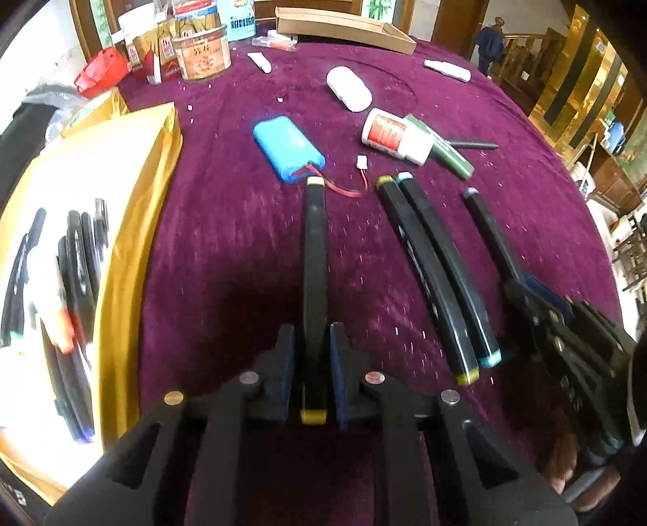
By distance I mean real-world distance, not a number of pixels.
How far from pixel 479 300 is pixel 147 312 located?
20.3 centimetres

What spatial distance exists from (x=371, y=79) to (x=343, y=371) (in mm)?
368

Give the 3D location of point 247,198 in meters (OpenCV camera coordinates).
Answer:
(-0.046, -0.048, 0.169)

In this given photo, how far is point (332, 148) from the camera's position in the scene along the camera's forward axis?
0.647 feet

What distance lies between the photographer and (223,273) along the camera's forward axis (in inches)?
5.65

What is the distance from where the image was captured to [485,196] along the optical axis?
186mm

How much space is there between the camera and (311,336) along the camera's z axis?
11.5 centimetres

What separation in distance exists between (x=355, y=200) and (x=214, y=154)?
0.127 metres

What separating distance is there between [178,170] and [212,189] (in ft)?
0.152

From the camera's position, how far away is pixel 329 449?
0.339 ft

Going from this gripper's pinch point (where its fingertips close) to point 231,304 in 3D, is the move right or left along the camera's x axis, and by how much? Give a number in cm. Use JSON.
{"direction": "left", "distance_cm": 4.5}

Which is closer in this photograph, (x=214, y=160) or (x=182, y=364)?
(x=182, y=364)

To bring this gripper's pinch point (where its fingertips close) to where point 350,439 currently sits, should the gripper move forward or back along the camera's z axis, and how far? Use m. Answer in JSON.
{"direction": "back", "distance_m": 0.024}

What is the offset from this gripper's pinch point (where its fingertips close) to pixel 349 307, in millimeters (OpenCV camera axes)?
(21, -11, 8)

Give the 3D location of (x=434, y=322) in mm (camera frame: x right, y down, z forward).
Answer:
(74, 34, 134)

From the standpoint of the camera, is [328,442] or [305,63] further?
[305,63]

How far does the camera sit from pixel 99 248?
13.5 centimetres

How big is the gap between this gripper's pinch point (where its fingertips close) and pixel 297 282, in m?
0.029

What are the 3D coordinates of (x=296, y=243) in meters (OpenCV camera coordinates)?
(-0.009, -0.014, 0.155)

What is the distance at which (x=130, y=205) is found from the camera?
0.115m

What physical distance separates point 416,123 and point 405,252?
5.02 inches

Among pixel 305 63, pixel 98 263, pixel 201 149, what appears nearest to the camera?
pixel 98 263

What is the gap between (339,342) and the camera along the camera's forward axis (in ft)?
0.331

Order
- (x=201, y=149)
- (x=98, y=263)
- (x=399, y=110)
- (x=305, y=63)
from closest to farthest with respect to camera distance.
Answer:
(x=98, y=263) → (x=201, y=149) → (x=399, y=110) → (x=305, y=63)

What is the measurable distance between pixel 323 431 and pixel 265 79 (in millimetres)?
376

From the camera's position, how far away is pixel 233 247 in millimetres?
152

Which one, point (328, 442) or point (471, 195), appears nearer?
point (328, 442)
